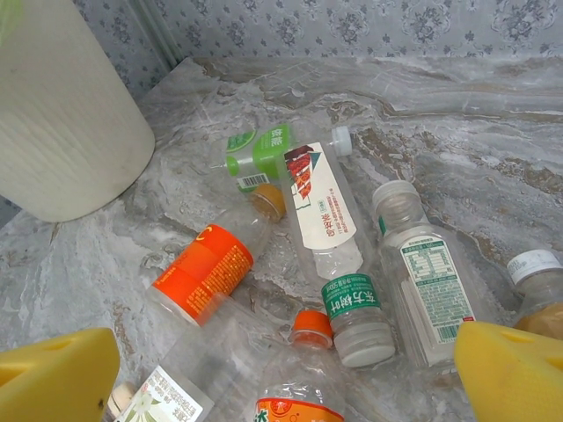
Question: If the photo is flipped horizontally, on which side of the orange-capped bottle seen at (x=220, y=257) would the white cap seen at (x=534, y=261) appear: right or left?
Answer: Left.

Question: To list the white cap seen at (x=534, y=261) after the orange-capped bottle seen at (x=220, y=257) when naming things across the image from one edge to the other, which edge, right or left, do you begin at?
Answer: Left.

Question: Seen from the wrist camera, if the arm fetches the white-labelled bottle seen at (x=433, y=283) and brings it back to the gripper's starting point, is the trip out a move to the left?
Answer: No.

